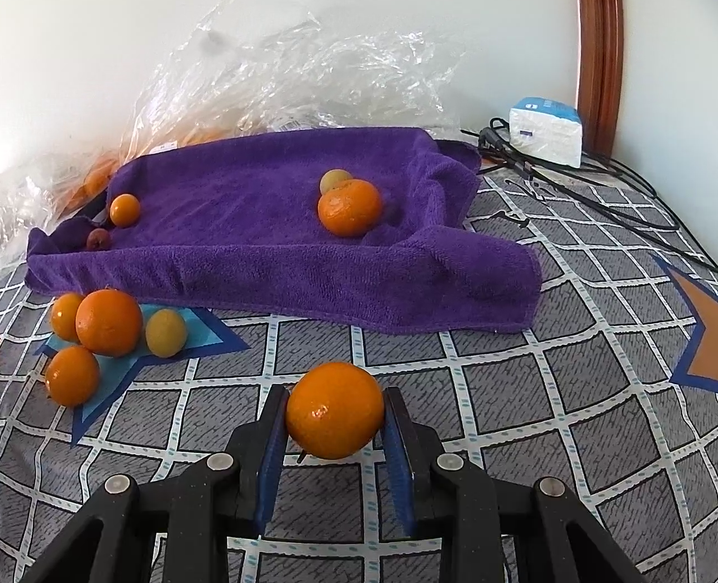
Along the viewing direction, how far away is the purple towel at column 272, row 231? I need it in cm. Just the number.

23.5

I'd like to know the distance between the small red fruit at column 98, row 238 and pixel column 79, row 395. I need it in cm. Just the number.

16.5

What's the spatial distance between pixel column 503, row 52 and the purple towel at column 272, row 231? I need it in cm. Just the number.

44.8

